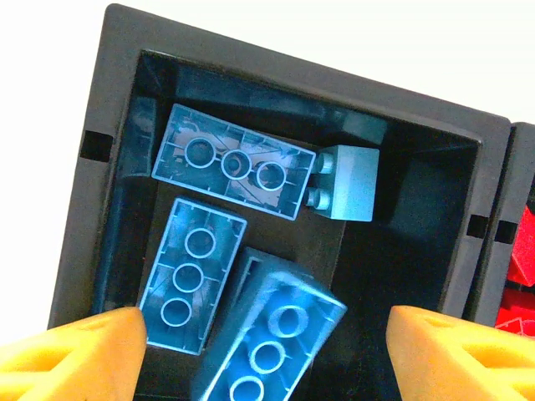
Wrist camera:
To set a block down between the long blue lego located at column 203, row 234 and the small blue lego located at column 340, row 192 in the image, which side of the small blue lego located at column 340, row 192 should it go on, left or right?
left
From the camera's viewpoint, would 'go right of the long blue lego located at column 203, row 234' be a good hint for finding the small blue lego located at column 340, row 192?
yes
